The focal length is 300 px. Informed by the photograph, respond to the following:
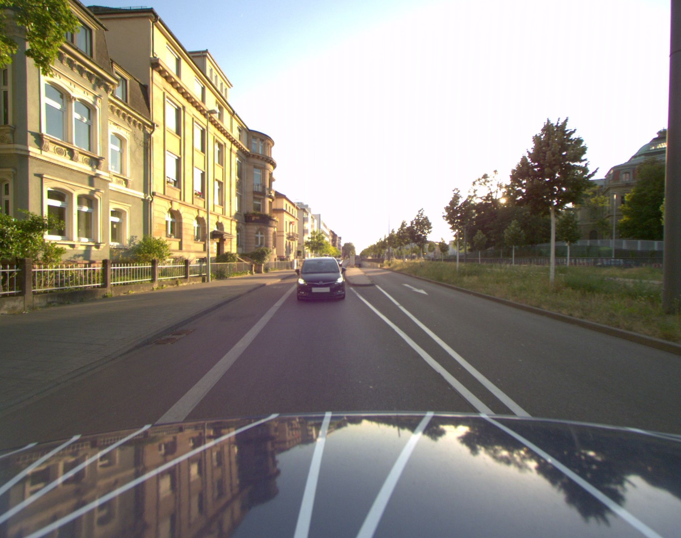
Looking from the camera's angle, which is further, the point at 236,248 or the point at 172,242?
the point at 236,248

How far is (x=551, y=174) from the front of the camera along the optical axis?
1017cm

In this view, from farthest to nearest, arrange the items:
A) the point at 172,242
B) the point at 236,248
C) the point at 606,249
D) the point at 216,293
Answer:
the point at 606,249
the point at 236,248
the point at 172,242
the point at 216,293

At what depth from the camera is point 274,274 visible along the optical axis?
91.7ft

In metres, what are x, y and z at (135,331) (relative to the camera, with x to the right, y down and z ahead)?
(-4.67, 1.42, 6.66)

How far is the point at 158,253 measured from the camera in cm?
1696

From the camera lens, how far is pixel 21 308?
758cm

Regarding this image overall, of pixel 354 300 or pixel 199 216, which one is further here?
pixel 199 216

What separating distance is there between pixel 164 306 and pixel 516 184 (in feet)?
43.2

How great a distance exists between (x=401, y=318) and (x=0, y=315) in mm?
10113

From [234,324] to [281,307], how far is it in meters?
2.75

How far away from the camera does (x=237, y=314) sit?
933cm

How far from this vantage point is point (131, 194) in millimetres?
16103

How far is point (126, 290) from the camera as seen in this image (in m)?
11.2

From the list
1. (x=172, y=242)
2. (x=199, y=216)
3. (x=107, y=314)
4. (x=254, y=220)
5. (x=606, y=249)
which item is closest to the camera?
(x=107, y=314)

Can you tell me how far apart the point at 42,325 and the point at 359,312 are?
26.4ft

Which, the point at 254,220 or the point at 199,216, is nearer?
the point at 199,216

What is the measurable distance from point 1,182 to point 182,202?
11.5m

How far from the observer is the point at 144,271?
1451cm

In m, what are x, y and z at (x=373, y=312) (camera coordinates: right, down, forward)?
(0.96, 1.30, 9.18)

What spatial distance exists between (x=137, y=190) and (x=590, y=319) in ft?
67.7

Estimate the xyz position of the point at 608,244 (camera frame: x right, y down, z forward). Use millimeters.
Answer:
(43544, -4064, 50876)

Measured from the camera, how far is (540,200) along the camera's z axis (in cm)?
1069
